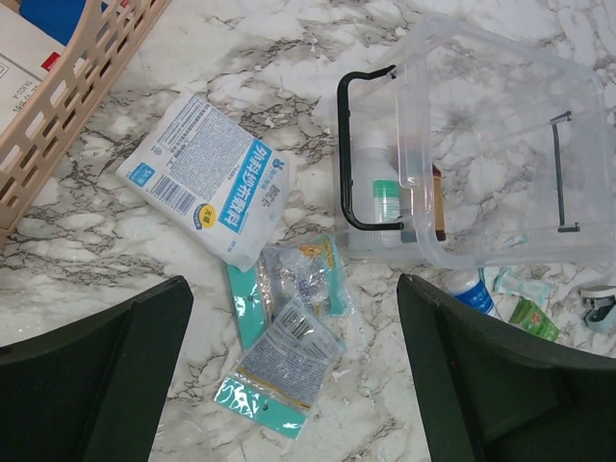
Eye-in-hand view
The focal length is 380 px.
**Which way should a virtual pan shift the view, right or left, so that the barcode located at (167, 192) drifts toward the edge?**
right

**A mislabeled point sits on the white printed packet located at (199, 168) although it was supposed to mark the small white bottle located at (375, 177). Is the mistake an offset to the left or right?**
left

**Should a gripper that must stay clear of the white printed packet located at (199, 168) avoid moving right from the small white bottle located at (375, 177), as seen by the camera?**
no

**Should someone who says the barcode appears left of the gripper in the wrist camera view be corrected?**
no

